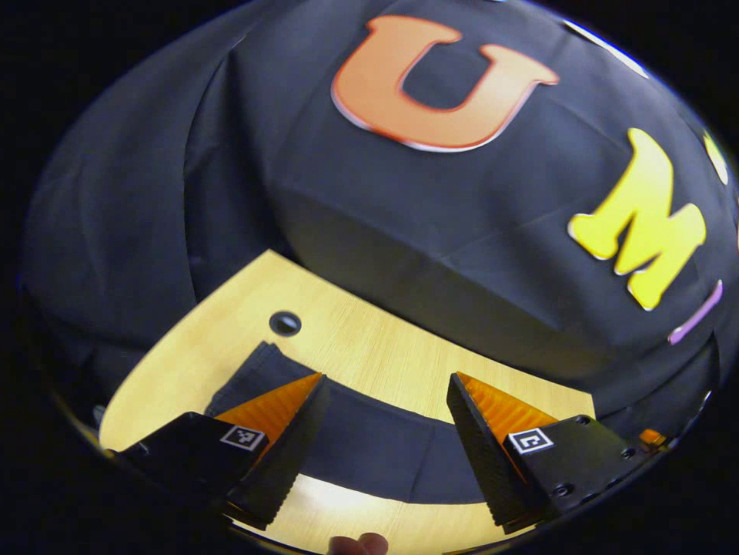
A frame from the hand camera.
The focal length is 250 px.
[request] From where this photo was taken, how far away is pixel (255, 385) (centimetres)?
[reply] roughly 28.4 centimeters
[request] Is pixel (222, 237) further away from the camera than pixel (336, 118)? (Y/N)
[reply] Y
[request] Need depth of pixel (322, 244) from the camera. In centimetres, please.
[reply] roughly 45.7 centimeters
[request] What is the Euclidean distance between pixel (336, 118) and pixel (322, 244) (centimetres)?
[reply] roughly 26.0 centimeters
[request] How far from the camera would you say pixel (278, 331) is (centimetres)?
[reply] roughly 38.3 centimeters
